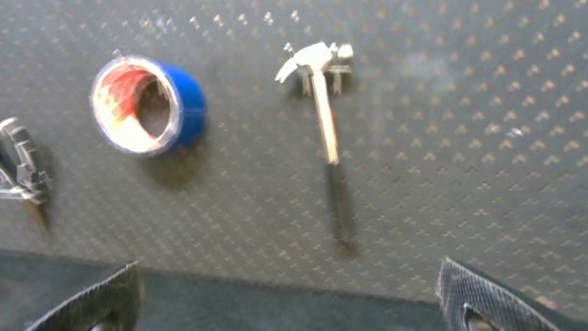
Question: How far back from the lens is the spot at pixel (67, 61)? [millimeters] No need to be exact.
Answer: 350 mm

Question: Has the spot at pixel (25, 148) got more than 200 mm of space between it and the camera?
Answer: yep

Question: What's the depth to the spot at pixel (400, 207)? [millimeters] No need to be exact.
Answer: 310 mm

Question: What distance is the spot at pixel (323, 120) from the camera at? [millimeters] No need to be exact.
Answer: 300 mm

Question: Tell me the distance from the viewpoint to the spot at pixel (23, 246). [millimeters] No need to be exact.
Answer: 438 mm

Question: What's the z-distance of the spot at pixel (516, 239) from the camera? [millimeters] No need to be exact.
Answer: 294 mm

